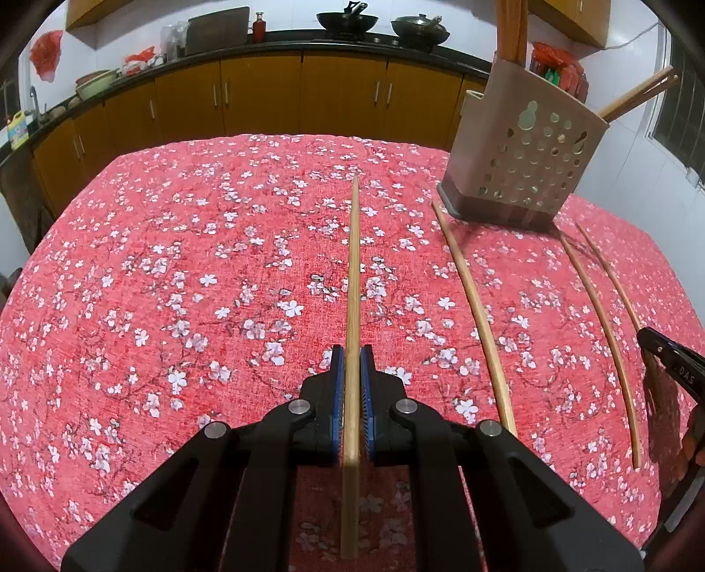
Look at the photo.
> how far away is point (227, 95) from the camera in this shot
Tell me briefly.
The depth is 93.6 centimeters.
> the camera and point (130, 320) less than 20 centimeters apart? (yes/no)
yes
> Given point (306, 423) and point (536, 139), return the one closer to the camera. Tell me briefly.
Point (306, 423), it seems.
> Please tell me the depth of point (456, 380) as seen from the camera. Tell me briefly.
Close to 12.7 centimeters.
